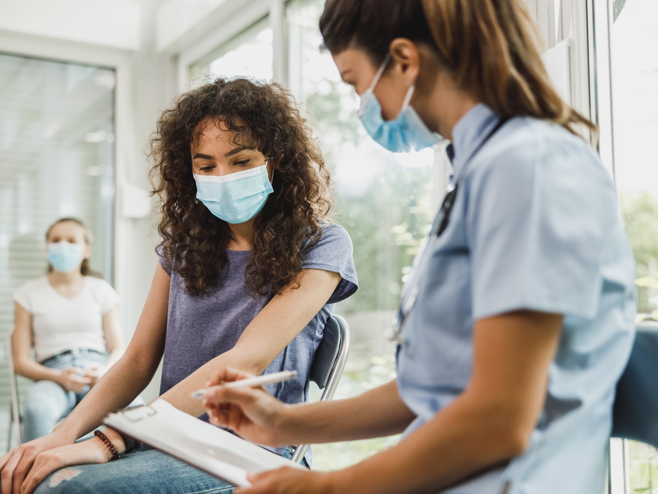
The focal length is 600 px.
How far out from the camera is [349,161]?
7.34ft

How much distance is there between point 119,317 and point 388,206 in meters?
1.99

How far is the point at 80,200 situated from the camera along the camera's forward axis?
3.33 meters

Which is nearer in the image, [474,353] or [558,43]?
[474,353]

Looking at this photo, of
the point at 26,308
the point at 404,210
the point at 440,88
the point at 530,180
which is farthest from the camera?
the point at 26,308

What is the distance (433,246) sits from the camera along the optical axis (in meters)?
0.69

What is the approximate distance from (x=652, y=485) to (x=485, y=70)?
3.20 feet

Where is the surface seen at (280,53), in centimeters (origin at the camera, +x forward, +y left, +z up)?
(260, 21, 84)

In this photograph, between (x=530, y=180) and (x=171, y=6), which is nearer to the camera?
(x=530, y=180)

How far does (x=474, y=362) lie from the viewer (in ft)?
1.92

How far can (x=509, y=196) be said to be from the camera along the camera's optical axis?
0.59 m

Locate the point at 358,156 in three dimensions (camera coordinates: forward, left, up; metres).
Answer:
(2.20, -0.11, 0.33)

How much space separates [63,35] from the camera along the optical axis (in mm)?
3125

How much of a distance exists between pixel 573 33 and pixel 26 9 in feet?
9.09

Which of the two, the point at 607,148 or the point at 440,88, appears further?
the point at 607,148

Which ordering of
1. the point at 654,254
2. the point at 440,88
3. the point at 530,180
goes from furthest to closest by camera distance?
the point at 654,254
the point at 440,88
the point at 530,180

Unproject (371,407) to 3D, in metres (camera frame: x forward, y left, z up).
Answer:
(0.86, -0.06, -0.23)

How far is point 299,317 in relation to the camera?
4.05 feet

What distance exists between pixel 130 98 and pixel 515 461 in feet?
10.9

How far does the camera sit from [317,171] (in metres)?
1.50

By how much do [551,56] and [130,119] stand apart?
2.71 metres

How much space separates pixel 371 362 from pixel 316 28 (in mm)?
1343

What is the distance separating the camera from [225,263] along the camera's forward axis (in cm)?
141
